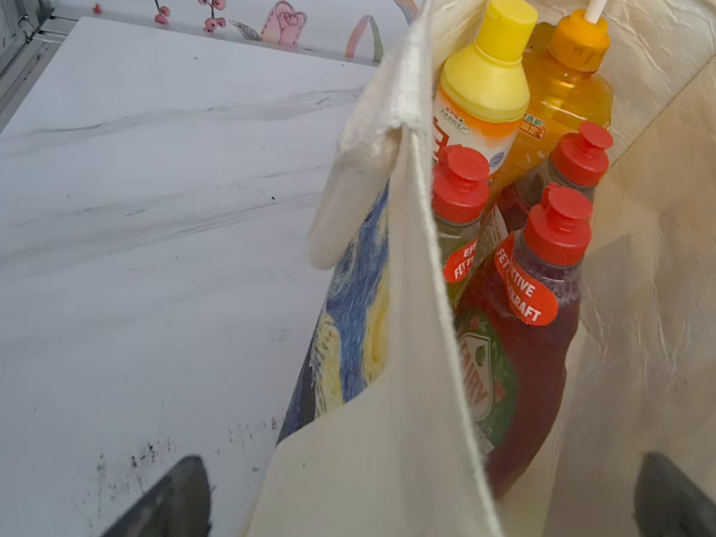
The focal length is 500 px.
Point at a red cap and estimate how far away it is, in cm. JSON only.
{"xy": [459, 173], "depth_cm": 22.5}
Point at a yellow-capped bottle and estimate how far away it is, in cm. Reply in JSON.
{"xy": [573, 96], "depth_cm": 32.0}
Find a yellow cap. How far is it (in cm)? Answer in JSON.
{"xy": [509, 24], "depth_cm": 25.9}
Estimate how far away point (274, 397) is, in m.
0.34
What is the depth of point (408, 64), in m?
0.11
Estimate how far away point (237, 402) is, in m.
0.34
